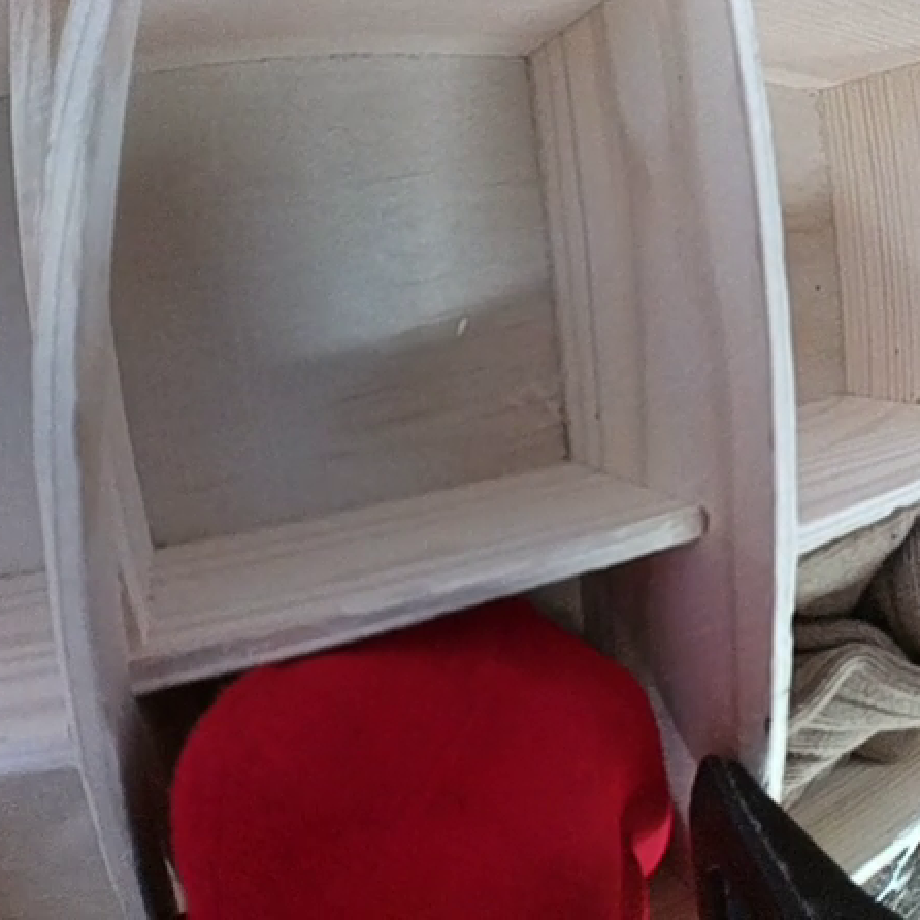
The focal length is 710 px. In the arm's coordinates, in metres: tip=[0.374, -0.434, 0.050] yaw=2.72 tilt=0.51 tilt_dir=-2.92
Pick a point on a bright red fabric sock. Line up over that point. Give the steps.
Bright red fabric sock: pixel (463, 764)
Going straight down, the gripper lands at: (449, 699)
Gap right in the image ≈ -0.016 m
Gap up in the image ≈ 0.020 m (measured in the arm's xy plane; from this camera angle, the point appears below the landing spot)
Image right, in the arm's axes = (cos(yaw), sin(yaw)) = (cos(2.72), sin(2.72)) = (-0.912, 0.409)
Image up, in the arm's axes = (-sin(yaw), cos(yaw)) = (-0.409, -0.912)
Move = gap right · image right + gap up · image up = -0.016 · (-0.912, 0.409) + 0.020 · (-0.409, -0.912) = (0.006, -0.025) m
Goal = tip + move = (0.374, -0.434) + (0.006, -0.025) = (0.380, -0.459) m
Length of the move = √(0.006² + (-0.025)²) = 0.026 m
Lined up before the move (within 0.02 m)? 0.026 ≥ 0.02, so no
